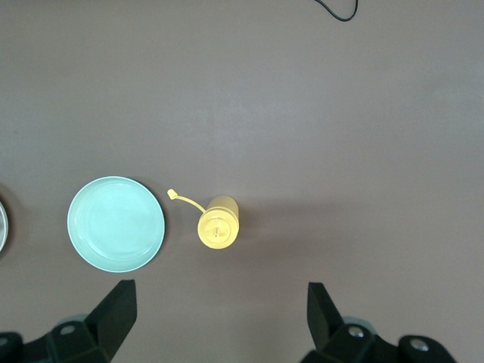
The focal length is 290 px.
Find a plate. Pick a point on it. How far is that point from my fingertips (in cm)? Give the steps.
Where the fingertips would meet: at (224, 289), depth ≈ 16.4 cm
Plate: at (115, 215), depth ≈ 60.3 cm
Ahead = object depth - fingertip depth = 60.3 - 16.4 = 43.9 cm
Right of the fingertips ≈ -25.5 cm
Down from the fingertips ≈ 0.9 cm
Straight-line distance = √(ahead² + right² + down²) = √(43.9² + (-25.5)² + 0.9²) = 50.8 cm
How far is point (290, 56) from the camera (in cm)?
57.5
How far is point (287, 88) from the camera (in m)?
0.581
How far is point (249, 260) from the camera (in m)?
0.615
